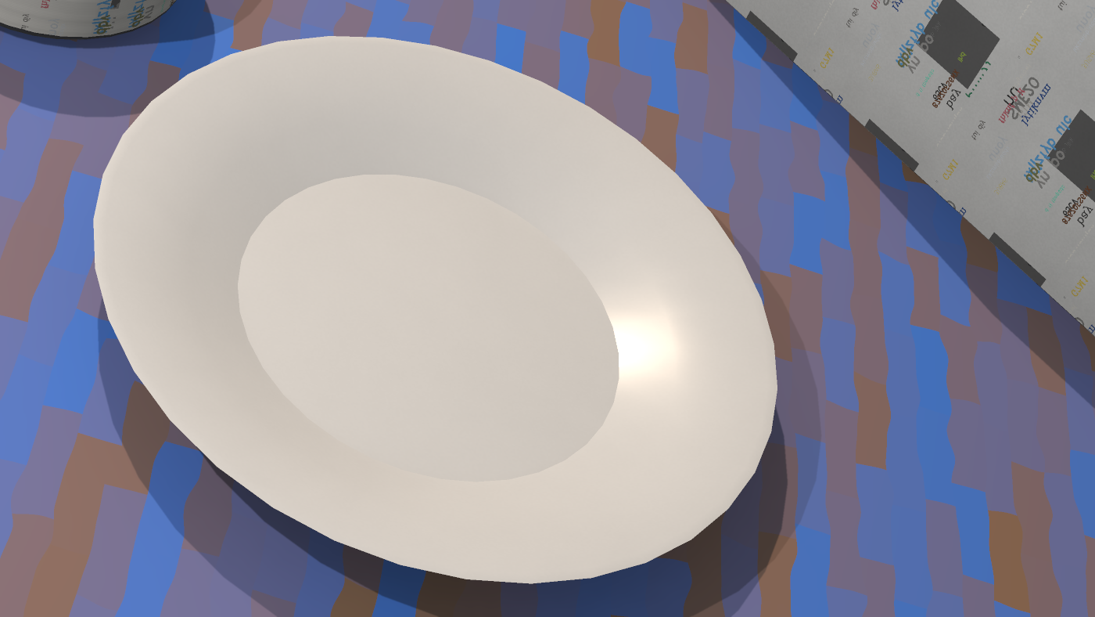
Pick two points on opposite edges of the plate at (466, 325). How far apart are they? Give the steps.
Real size ≈ 19.1 cm
Edge pixels: (120, 141), (750, 477)
Size in pixels = √((750 − 120)² + (477 − 141)²) = 714 px
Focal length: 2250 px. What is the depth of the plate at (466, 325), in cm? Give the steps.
Depth = focal length × real size / size in pixels = 2250 × 19.1 / 714 = 60.2 cm
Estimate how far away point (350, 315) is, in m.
0.610
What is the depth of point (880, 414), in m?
0.661
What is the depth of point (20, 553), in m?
0.529
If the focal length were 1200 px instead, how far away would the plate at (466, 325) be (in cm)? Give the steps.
Depth = focal length × real size / size in pixels = 1200 × 19.1 / 714 = 32.1 cm
